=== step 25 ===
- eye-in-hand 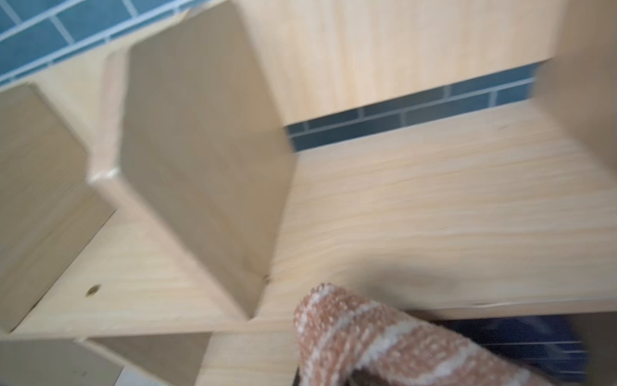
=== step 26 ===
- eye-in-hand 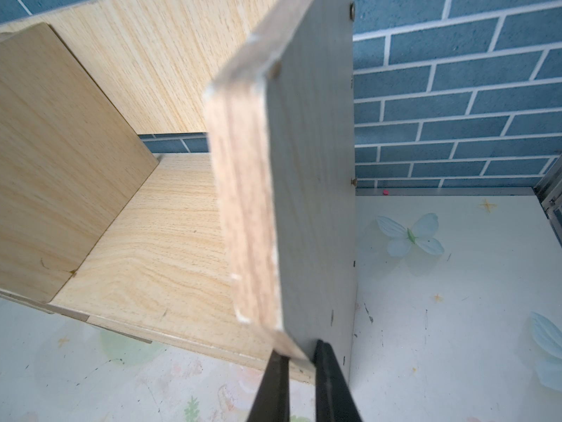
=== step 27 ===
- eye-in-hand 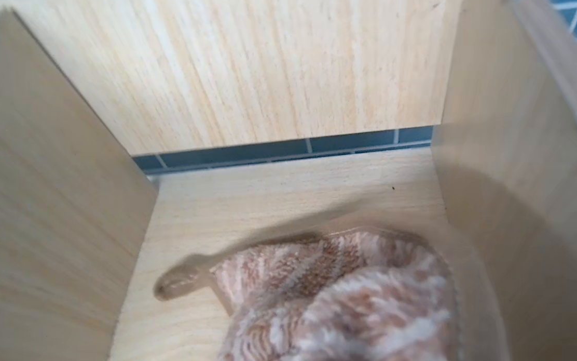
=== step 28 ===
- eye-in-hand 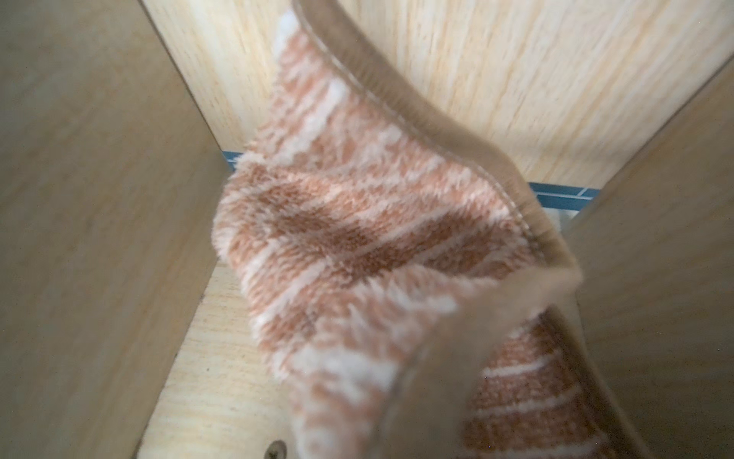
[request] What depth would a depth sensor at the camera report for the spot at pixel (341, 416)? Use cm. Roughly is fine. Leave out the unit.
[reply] 6
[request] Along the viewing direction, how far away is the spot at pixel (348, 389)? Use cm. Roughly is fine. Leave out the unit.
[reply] 6
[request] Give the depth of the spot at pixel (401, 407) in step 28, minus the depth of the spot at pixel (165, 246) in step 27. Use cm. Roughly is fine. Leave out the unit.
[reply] -14
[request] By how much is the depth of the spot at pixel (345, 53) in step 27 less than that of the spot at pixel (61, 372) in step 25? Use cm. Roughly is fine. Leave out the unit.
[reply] 18
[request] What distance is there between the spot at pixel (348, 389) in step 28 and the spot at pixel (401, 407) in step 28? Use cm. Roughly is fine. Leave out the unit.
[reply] 3
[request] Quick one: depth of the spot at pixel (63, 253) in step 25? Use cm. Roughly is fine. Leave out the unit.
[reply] 22
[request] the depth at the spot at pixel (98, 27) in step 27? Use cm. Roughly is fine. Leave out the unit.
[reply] 17
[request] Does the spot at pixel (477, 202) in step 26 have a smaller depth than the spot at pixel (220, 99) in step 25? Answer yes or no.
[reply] No.
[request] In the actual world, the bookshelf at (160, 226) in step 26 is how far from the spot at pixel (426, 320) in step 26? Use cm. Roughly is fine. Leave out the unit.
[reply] 36
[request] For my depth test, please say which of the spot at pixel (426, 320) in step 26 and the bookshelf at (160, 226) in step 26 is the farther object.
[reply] spot at pixel (426, 320) in step 26
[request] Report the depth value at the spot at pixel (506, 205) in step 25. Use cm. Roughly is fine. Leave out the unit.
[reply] 14
